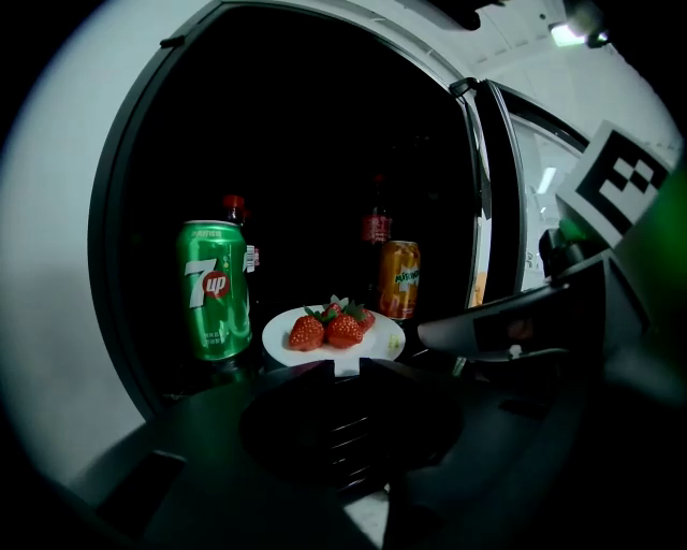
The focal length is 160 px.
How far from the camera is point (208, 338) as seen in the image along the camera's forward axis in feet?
0.317

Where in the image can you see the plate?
[380, 343]

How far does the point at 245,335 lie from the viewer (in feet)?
0.396

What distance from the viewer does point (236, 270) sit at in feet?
0.364

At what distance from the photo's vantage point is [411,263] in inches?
8.28

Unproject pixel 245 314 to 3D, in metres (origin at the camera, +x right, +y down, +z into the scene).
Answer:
(-0.084, 0.032, 0.122)

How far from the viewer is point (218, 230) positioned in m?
0.099

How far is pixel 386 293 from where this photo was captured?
0.719ft

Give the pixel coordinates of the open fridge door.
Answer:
[494, 214]

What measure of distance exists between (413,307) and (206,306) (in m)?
0.237

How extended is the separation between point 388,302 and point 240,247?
0.186 metres

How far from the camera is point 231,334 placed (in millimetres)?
109

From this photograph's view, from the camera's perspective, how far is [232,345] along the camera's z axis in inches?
4.31

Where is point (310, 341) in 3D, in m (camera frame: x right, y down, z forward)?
(-0.032, 0.059, 0.138)

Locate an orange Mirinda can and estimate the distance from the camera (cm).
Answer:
(399,279), 21.1 cm
